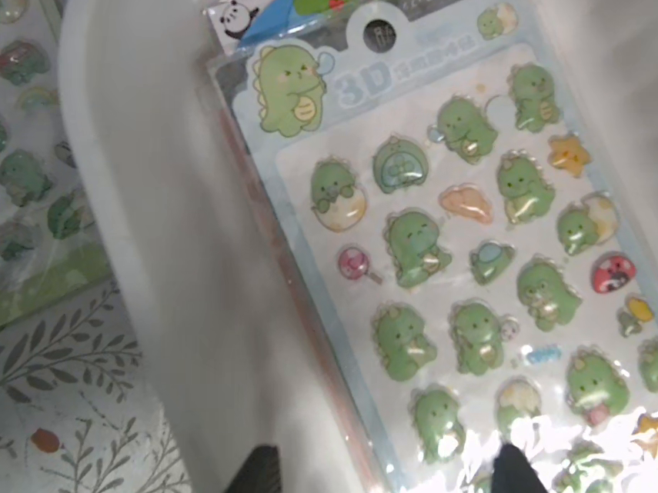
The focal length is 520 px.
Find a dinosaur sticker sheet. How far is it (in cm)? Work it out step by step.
Location: (452, 214)
Edge pixels: (352, 399), (652, 265)
Size in the image = √((652 − 352)² + (399 − 265)²) = 329 px
True size ≈ 9.6 cm
Distance from the camera = focal length × true size ÷ size in the image = 520 × 9.6 ÷ 329 = 15.2 cm
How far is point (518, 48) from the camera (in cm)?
15.6
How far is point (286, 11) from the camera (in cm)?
15.0
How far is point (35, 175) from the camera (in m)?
0.18
